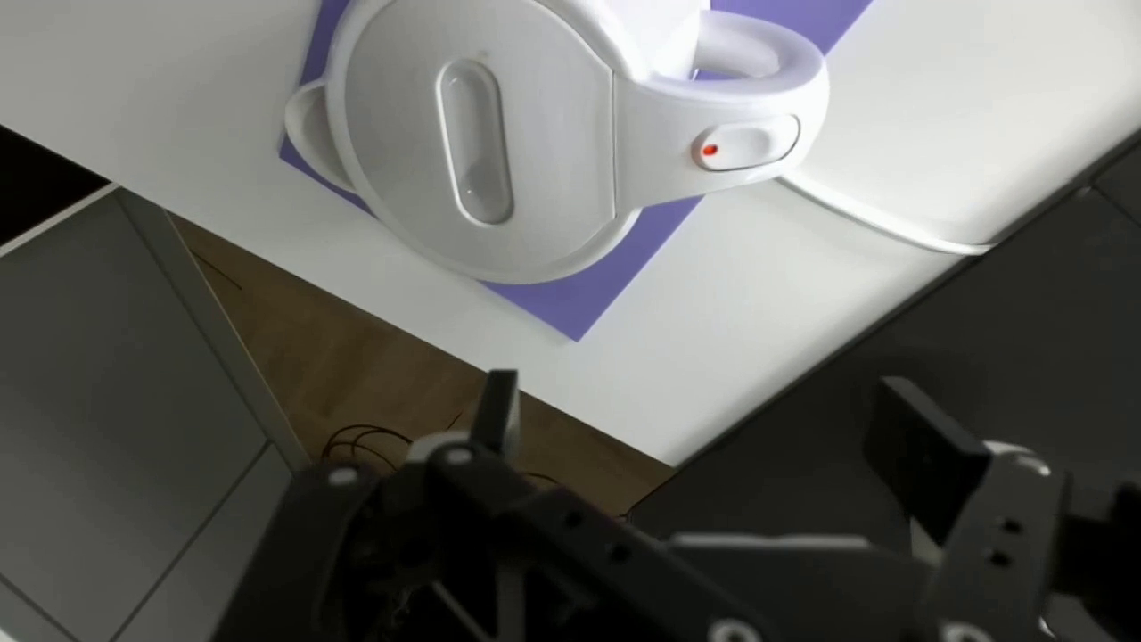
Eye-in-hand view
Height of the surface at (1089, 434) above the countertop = 19 millimetres
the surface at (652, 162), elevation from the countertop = 170 millimetres
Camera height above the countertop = 388 millimetres
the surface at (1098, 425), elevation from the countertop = 18 millimetres
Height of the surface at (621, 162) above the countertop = 174 millimetres
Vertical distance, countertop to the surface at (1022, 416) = 16 millimetres
